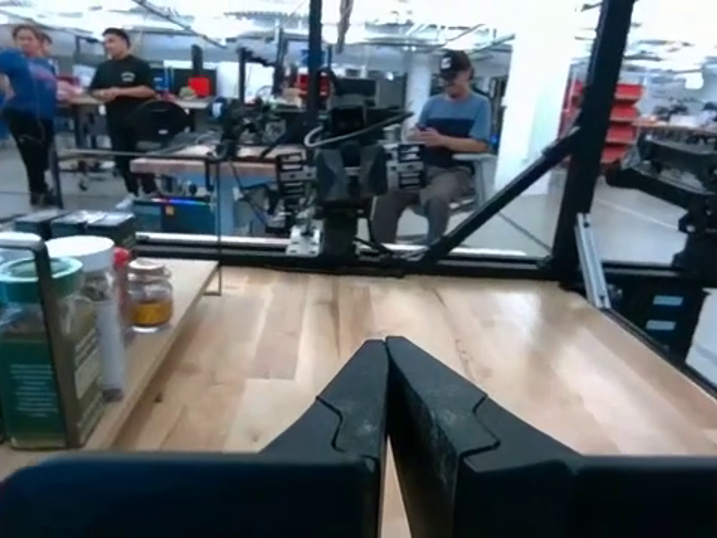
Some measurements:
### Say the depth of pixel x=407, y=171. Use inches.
around 23.8 inches

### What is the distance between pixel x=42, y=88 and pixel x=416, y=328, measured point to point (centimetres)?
around 358.7 centimetres

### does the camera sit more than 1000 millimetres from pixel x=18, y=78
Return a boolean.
true

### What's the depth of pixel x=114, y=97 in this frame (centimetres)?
around 296.5 centimetres

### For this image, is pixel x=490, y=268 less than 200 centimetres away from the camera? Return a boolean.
true

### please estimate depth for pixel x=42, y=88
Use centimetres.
around 313.0 centimetres

